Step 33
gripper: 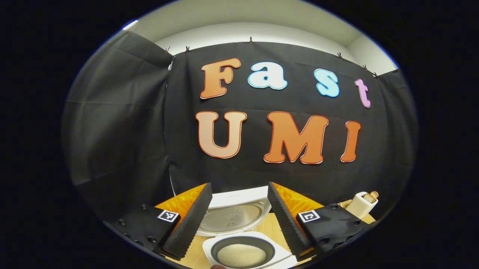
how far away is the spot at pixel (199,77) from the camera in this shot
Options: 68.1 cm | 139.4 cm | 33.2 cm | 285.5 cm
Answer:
68.1 cm
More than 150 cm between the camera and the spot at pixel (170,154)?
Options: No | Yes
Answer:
No
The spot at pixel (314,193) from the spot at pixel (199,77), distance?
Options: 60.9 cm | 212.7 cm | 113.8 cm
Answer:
113.8 cm
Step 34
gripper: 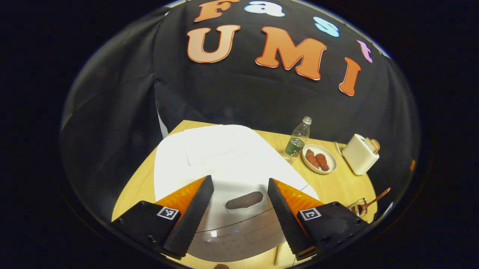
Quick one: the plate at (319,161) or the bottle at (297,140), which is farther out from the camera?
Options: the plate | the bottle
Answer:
the plate
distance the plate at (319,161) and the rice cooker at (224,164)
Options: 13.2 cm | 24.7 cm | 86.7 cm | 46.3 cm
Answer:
46.3 cm
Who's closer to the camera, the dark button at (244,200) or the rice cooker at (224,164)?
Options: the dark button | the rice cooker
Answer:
the dark button
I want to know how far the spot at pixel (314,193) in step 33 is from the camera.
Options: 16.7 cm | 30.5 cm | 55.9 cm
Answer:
55.9 cm
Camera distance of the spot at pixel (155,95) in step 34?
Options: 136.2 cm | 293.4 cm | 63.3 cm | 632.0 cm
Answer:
63.3 cm
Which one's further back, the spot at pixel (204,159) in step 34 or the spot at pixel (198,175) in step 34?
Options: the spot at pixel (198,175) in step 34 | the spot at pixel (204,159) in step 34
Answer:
the spot at pixel (204,159) in step 34
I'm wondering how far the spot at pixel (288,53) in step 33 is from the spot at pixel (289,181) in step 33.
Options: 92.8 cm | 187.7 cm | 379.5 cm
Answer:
92.8 cm
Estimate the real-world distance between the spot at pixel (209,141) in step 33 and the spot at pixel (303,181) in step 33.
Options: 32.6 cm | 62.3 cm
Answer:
62.3 cm
